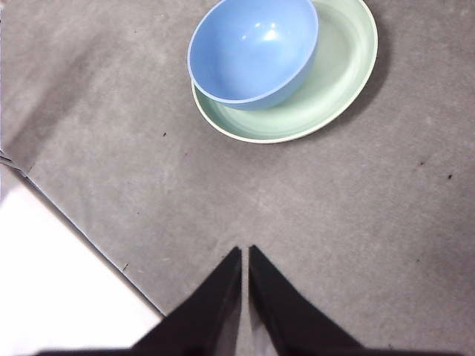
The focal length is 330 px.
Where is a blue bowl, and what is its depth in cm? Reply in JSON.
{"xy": [253, 48], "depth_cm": 38.2}
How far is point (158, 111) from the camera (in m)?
0.420
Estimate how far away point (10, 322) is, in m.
0.397
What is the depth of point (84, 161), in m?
0.437
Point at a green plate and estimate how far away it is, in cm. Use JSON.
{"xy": [345, 58], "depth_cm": 34.5}
